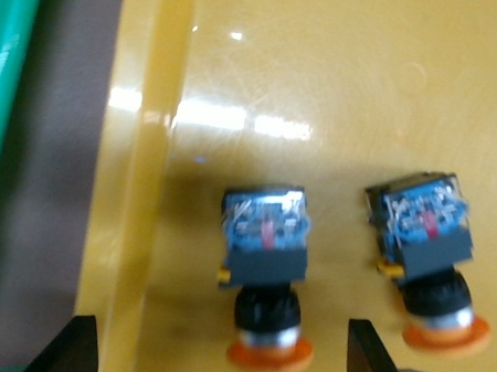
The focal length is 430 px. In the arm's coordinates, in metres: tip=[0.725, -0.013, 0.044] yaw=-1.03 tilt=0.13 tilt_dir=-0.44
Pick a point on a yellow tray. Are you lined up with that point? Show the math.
Yellow tray: at (331, 51)
Going straight down, the gripper lands at: (221, 296)
Gap right in the image ≈ 0.053 m
Gap up in the image ≈ 0.115 m
Image right, in the arm's axes = (cos(yaw), sin(yaw)) = (cos(-1.03), sin(-1.03)) = (0.515, -0.857)
Image up, in the arm's axes = (-sin(yaw), cos(yaw)) = (0.857, 0.515)
Move = gap right × image right + gap up × image up = 0.053 × (0.515, -0.857) + 0.115 × (0.857, 0.515) = (0.126, 0.014) m
Target = tip + move = (0.725, -0.013) + (0.126, 0.014) = (0.851, 0.001) m
Distance to move = √(0.126² + 0.014²) = 0.127 m
Lined up (within 0.02 m)? 0.127 ≥ 0.02, so no
